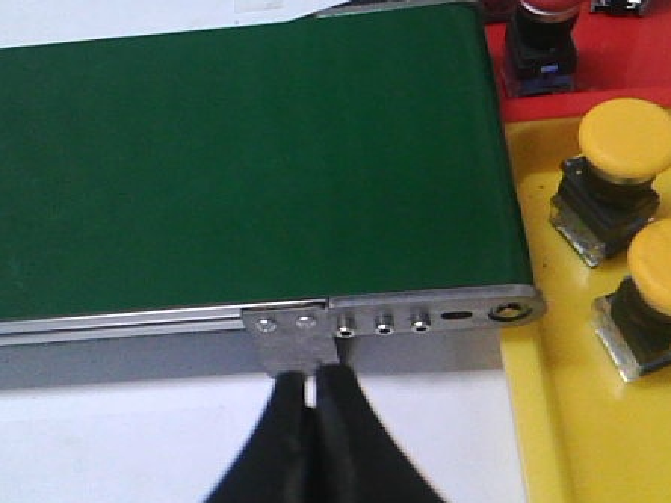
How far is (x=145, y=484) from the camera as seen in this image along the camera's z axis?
0.326m

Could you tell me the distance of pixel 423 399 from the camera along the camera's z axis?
334mm

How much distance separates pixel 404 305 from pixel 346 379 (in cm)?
17.4

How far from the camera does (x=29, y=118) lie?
337mm

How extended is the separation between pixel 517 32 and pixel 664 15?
110 millimetres

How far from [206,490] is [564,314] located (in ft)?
0.580

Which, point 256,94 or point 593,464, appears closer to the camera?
point 593,464

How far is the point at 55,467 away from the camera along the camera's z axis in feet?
1.093

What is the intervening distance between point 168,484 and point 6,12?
33.4 cm

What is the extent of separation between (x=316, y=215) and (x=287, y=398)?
202mm

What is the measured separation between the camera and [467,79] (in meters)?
0.327

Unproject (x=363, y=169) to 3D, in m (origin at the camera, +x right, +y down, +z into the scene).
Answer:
(0.012, -0.034, 0.309)

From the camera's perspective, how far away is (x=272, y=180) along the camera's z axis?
0.310 metres

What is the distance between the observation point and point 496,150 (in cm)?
30.9

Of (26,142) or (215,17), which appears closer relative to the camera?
(26,142)

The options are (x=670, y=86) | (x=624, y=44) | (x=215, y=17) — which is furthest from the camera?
(x=215, y=17)

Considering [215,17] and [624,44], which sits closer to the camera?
[624,44]

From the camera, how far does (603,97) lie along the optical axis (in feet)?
1.187

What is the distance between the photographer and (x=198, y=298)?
287 mm

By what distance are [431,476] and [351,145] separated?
14.3cm

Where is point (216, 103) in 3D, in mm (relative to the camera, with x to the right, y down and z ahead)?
(-54, -67, 333)

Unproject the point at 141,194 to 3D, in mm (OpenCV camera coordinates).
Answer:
(-82, -24, 312)

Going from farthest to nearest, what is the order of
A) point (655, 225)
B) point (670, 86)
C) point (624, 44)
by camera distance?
point (624, 44) → point (670, 86) → point (655, 225)
